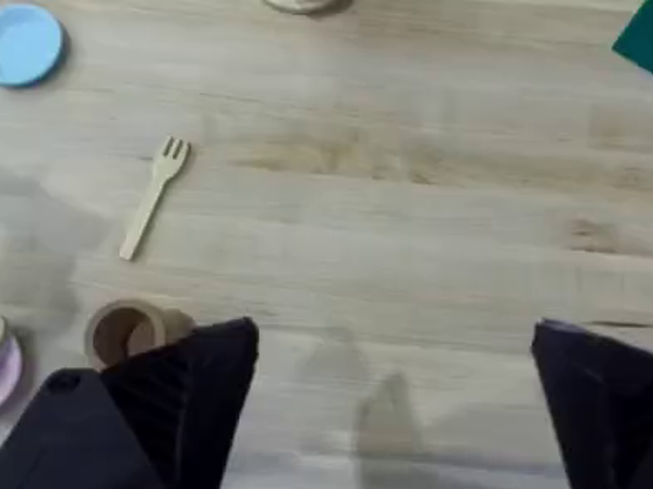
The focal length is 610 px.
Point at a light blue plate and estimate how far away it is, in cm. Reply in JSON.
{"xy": [17, 50], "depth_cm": 53.5}
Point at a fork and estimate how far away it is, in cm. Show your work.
Pixel: (173, 155)
Edge pixels: (120, 251), (180, 140)
Size in pixels = sqrt((180 - 120)^2 + (251 - 140)^2) = 126 px
True size: about 10.7 cm
Depth = focal length * true size / size in pixels = 610 * 10.7 / 126 = 51.8 cm
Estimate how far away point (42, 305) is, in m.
0.489
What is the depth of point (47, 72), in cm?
52.6
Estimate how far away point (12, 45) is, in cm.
53.7
